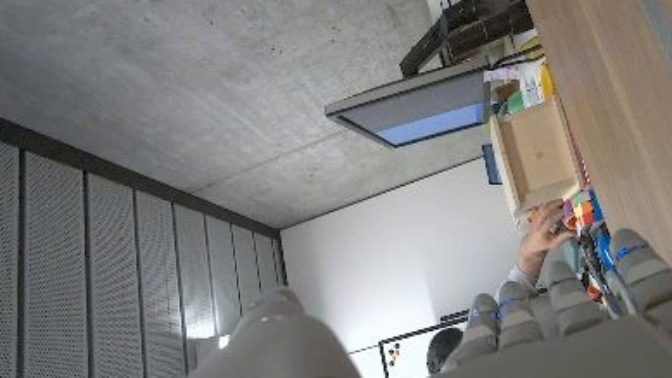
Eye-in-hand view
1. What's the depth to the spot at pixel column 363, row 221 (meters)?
2.541 meters
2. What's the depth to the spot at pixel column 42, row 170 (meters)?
1.576 meters
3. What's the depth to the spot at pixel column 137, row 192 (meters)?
1.875 meters
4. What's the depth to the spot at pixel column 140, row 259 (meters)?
1.754 meters
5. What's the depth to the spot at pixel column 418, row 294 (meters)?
2.242 meters
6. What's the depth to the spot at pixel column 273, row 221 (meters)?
2.635 meters
